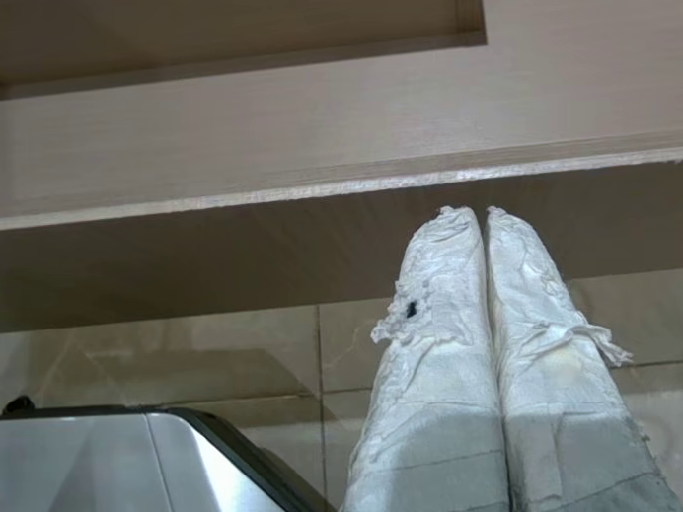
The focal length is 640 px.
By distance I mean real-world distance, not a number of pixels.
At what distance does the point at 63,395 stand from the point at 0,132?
0.365m

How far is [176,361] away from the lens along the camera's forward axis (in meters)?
0.796

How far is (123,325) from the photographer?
2.684 ft

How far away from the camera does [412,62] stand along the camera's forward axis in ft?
1.741

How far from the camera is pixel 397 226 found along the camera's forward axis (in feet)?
1.076

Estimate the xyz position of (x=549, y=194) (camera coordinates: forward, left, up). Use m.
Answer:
(0.287, -0.097, 0.028)

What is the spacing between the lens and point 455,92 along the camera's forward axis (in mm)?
517

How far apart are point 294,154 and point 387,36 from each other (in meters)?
0.126

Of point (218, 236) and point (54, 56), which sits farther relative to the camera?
point (54, 56)

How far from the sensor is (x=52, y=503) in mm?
510

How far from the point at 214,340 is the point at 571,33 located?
0.530m

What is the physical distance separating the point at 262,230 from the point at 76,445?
29.7cm

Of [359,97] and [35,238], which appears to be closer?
[35,238]

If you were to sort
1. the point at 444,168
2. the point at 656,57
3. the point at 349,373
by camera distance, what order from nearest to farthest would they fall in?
the point at 444,168
the point at 656,57
the point at 349,373

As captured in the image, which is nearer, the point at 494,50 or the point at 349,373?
the point at 494,50

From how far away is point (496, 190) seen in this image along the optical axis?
0.912ft

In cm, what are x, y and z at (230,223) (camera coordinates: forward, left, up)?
(31.6, 5.2, 1.5)

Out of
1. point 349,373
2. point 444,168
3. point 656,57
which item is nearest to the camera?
point 444,168

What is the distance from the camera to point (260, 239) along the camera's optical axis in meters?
0.341

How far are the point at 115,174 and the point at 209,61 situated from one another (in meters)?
0.123

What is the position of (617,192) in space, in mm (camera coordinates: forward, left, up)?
(294, -134, 31)

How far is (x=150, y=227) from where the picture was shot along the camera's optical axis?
317mm

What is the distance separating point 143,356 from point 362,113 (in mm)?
447
